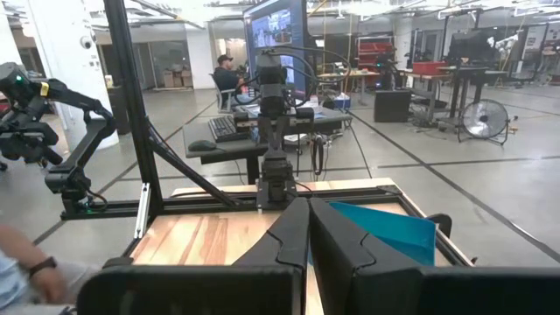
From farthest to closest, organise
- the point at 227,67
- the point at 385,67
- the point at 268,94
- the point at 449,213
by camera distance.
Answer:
1. the point at 385,67
2. the point at 227,67
3. the point at 449,213
4. the point at 268,94

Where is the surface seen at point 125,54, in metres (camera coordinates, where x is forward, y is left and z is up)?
(0.673, 0.372, 0.250)

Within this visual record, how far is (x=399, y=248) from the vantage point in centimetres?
65.1

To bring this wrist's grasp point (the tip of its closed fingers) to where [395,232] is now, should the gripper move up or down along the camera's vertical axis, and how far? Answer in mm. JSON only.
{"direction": "down", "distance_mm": 157}

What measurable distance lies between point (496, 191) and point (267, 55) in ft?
9.62

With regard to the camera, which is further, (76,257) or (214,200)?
(76,257)

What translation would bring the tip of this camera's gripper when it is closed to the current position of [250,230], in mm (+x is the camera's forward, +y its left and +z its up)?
(639, 91, -169)

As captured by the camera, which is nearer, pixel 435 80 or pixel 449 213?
pixel 449 213

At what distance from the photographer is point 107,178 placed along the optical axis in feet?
9.43

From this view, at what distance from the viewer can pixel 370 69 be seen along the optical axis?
16.301 feet

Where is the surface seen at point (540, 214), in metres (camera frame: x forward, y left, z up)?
(2.250, -2.072, -0.443)

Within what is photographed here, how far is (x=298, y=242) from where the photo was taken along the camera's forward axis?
0.07 m

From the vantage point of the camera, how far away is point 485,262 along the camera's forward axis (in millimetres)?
1776

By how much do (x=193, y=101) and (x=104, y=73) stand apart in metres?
1.21

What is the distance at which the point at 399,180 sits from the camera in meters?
2.94

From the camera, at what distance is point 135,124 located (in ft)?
2.39

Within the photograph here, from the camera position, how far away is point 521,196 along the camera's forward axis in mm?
2536

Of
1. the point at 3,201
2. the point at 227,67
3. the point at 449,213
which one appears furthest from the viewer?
the point at 227,67

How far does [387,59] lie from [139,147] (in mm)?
4937

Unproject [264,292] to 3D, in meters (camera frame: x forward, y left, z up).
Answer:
(0.036, 0.002, -0.017)

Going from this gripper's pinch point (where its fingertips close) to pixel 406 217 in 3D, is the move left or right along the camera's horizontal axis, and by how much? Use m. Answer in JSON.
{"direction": "right", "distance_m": 0.281}

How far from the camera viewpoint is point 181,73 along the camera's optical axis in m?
4.66

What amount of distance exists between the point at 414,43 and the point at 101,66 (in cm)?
473.1

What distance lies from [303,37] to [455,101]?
14.168 ft

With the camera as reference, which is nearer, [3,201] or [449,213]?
[449,213]

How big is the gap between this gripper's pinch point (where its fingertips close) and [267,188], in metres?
0.79

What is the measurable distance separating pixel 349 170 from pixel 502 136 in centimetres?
260.9
